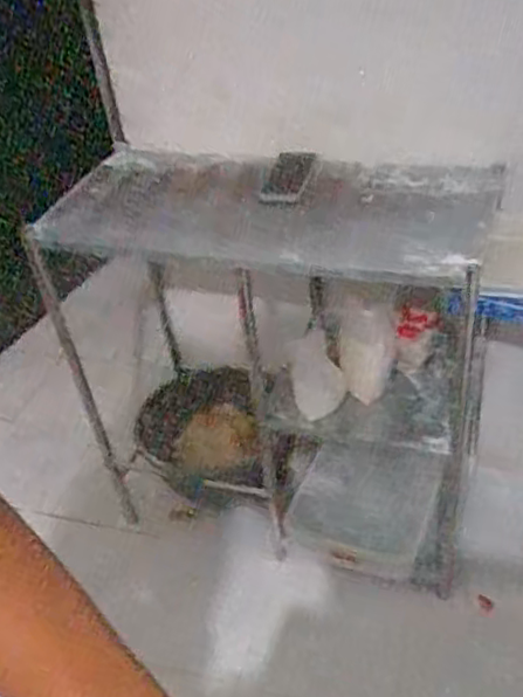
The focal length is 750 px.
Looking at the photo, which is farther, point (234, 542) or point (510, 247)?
point (234, 542)

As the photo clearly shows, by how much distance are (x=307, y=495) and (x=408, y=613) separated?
329 mm

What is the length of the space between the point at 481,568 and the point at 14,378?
1.360m

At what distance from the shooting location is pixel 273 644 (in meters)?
1.644

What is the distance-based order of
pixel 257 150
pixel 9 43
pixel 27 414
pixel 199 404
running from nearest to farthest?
pixel 9 43 → pixel 257 150 → pixel 199 404 → pixel 27 414

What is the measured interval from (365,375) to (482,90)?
69.5cm

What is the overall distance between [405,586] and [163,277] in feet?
2.946

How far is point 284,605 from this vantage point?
1656 millimetres

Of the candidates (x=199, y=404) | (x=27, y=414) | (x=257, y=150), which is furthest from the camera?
(x=27, y=414)

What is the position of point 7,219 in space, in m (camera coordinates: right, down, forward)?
(-0.462, -0.234, 1.403)

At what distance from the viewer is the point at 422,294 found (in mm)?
1186

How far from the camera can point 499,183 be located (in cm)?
140.8

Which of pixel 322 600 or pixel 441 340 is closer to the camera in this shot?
pixel 441 340

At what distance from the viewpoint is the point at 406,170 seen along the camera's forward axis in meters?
1.459

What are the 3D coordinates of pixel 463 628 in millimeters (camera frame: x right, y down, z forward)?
(421, 582, 1531)

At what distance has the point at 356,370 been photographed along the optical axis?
1.591 meters

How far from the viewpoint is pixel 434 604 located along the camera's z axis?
1.560 meters

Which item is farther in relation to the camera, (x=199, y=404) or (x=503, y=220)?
(x=199, y=404)

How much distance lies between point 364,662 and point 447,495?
405 mm

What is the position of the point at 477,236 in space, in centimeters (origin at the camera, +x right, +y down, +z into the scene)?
(40.5, -20.8, 141.2)

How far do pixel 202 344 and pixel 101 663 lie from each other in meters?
1.473

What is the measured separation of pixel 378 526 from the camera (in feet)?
5.271

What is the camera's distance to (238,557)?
1.723 m
